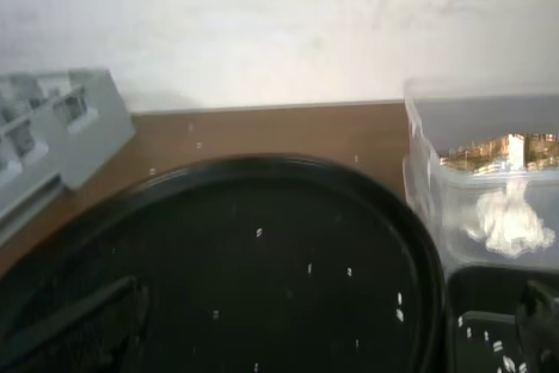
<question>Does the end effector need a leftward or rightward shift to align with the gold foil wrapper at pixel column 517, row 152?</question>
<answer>Right.</answer>
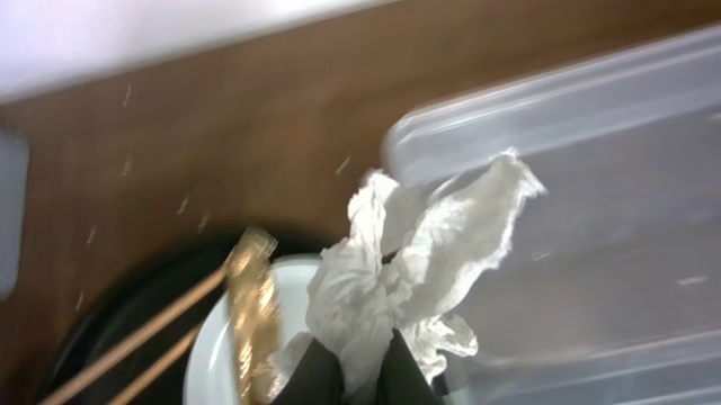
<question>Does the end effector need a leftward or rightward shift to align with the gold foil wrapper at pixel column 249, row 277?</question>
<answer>Left.</answer>
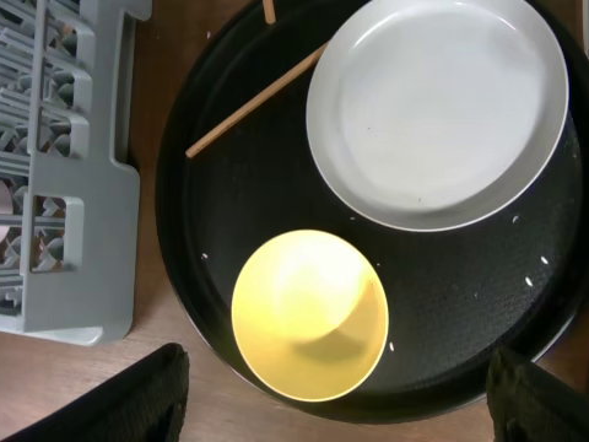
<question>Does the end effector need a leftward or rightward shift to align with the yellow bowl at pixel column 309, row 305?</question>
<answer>Left.</answer>
